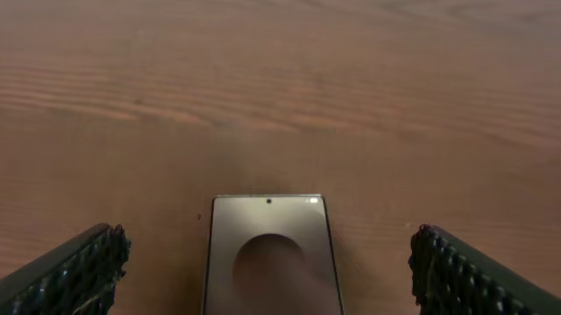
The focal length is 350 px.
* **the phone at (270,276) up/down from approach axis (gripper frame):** 0.10 m down
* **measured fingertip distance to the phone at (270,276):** 0.12 m
